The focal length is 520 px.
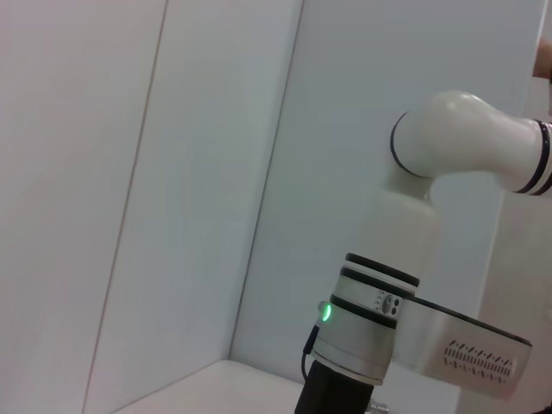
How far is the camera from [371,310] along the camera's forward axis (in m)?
0.459

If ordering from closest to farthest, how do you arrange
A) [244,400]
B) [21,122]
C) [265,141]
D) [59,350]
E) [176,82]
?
[21,122] < [59,350] < [176,82] < [244,400] < [265,141]

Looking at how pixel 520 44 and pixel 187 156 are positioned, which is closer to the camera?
pixel 187 156

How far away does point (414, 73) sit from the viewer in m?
0.863

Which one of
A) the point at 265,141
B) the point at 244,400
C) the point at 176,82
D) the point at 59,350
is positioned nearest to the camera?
the point at 59,350

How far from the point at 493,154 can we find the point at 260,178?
506 millimetres

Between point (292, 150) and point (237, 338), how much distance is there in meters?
0.347

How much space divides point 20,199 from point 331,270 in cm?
55.8

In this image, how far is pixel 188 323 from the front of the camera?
2.511ft

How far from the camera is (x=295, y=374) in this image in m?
0.899

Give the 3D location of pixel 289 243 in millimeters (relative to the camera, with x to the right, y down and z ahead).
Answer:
(33, 60, 913)

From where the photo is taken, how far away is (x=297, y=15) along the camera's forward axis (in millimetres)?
905

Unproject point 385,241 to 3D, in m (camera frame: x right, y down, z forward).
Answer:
(0.103, 0.029, 0.474)

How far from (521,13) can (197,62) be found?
0.526 metres

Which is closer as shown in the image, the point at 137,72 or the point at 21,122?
the point at 21,122

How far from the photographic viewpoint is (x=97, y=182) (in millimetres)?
521

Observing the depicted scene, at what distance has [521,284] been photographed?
1823 mm

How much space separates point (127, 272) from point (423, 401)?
52.4 cm

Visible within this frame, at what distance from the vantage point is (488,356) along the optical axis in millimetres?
425

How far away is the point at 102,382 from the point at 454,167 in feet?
1.463

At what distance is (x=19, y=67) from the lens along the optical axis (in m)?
0.415

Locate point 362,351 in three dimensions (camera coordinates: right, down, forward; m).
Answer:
(0.080, 0.123, 0.456)

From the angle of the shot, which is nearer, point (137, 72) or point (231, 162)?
point (137, 72)
